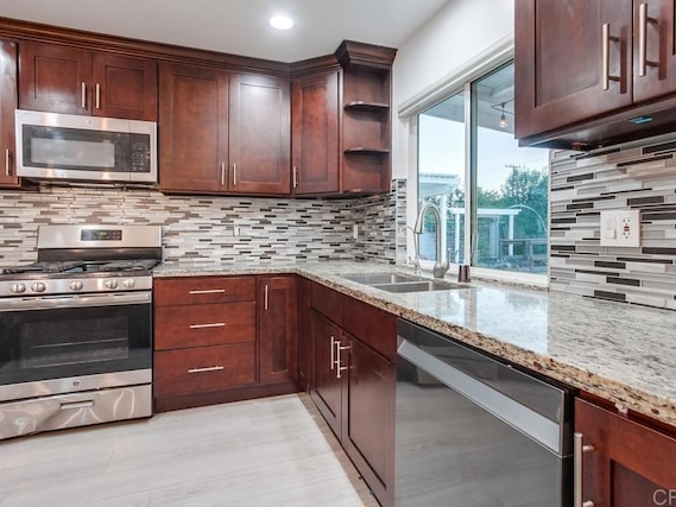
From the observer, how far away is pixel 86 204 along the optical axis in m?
2.83

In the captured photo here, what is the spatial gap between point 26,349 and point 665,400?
2814 millimetres

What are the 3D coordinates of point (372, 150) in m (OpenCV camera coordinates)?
(0.25, -0.75, 2.84)

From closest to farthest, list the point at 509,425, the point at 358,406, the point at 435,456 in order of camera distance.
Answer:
the point at 509,425 → the point at 435,456 → the point at 358,406

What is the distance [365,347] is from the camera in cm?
165

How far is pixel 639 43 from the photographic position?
0.87 metres

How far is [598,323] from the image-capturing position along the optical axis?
3.35ft

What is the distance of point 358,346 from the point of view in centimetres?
173

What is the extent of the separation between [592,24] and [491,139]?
43.0 inches

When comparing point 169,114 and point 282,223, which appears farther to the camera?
point 282,223

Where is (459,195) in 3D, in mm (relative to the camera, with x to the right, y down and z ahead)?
(726, -348, 2341)

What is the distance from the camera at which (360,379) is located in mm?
1714

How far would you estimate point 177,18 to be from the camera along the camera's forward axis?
7.80 feet

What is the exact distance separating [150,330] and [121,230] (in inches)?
33.3

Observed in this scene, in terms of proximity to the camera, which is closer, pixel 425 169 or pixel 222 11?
pixel 222 11

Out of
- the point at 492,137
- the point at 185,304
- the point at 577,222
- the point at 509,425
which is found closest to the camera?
the point at 509,425

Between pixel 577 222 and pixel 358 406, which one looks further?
pixel 358 406

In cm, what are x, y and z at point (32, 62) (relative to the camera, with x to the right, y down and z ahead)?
(-190, -119, 250)

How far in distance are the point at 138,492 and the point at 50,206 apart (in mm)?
2035

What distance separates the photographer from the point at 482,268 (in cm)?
211

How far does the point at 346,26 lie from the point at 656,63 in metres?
2.01

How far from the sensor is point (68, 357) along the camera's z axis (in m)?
2.32

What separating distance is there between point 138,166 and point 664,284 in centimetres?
283
